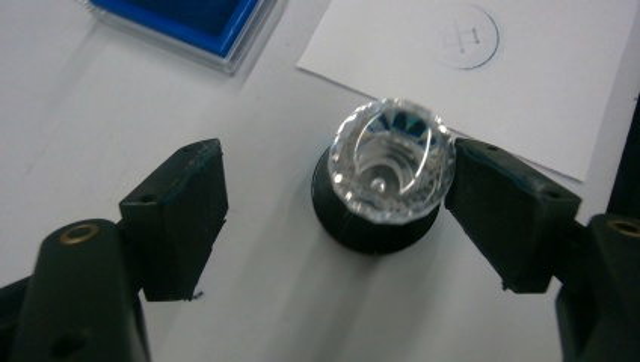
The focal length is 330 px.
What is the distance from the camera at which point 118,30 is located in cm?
18.1

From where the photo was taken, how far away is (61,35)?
7.20 inches

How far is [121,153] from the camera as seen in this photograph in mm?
165

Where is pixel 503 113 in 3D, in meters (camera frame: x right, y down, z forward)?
(0.090, -0.033, 0.160)

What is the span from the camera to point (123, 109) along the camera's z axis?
0.560 feet

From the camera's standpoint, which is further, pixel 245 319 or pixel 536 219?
pixel 245 319

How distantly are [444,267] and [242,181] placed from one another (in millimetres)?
102

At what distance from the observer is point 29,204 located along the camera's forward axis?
0.530 feet

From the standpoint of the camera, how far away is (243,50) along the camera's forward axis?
6.67 inches

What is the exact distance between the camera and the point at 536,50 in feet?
0.546

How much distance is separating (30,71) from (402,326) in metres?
0.233

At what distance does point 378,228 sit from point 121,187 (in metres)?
0.126

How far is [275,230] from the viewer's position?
15.3 cm

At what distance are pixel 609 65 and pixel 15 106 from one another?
0.308 meters

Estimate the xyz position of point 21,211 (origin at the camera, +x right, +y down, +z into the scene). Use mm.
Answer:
(-148, 15, 161)

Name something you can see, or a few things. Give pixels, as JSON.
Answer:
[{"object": "stamp", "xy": [393, 160]}]

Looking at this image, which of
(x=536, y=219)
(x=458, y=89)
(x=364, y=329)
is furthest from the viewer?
(x=458, y=89)

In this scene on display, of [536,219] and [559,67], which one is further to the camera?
[559,67]
